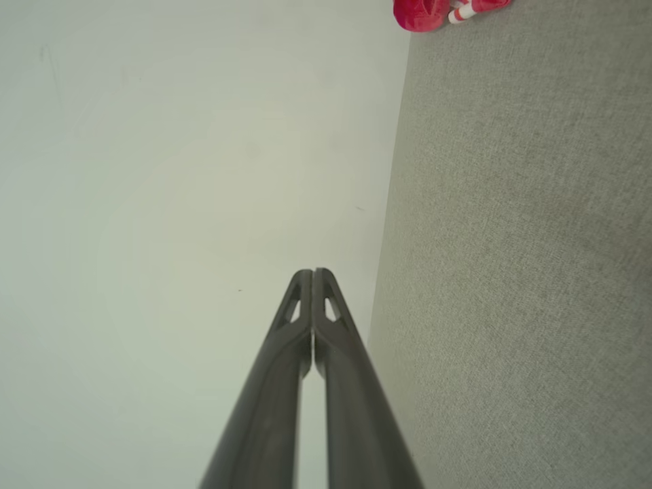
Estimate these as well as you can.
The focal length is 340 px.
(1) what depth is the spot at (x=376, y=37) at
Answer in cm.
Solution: 49 cm
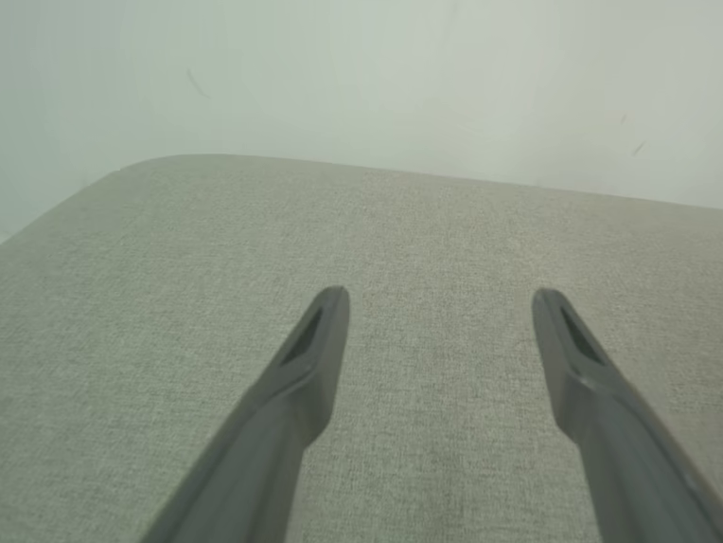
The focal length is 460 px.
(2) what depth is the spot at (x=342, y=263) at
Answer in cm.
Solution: 30 cm
